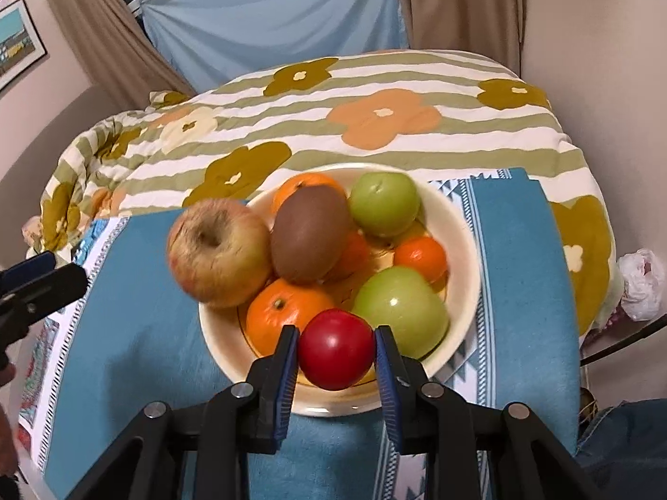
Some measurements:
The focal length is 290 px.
Operator: Suppose the picture is drawn on a screen starting at its bottom row. Which shows up first, the small red fruit at (337, 343) or the kiwi?
Robot: the small red fruit
Operator: If the bowl at (440, 218) were slid straight up to the top edge of the photo, would it still be in the right half?
Robot: yes
Operator: After spinning the image a half circle, would the bowl at (440, 218) lie right or left of centre?
Robot: left
